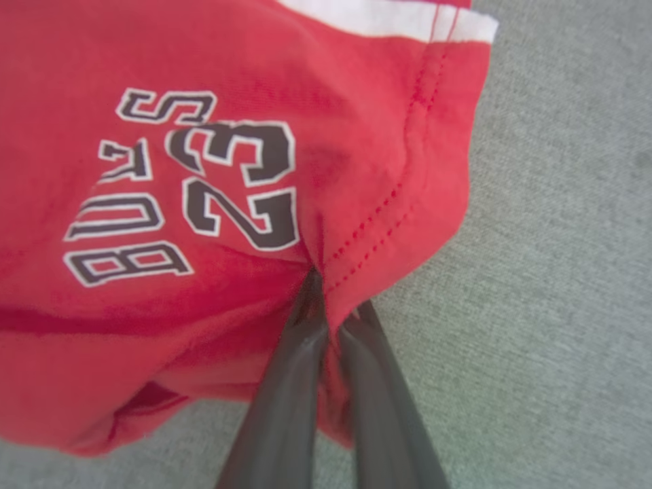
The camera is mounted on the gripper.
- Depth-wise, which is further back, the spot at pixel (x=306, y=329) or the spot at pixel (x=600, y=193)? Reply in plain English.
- The spot at pixel (x=600, y=193) is more distant.
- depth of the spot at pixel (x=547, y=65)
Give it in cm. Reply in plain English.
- Estimated at 10.5 centimeters.
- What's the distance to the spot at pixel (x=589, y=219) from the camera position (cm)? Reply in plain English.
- Depth: 10.1 centimeters.
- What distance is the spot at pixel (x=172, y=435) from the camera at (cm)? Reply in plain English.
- That's 9.5 centimeters.
